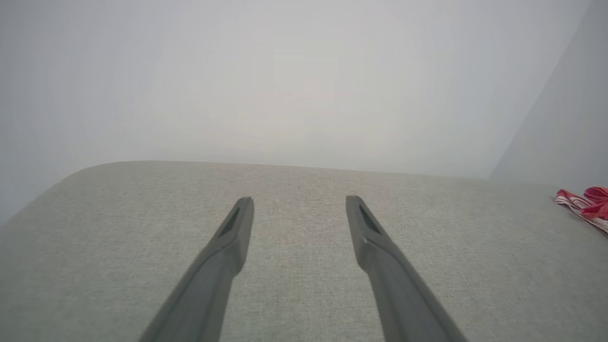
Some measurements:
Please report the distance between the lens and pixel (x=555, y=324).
19.6 centimetres

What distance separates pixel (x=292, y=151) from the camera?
58.7 centimetres

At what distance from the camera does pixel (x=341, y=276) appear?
22.4 centimetres

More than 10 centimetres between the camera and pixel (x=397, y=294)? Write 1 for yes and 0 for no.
0

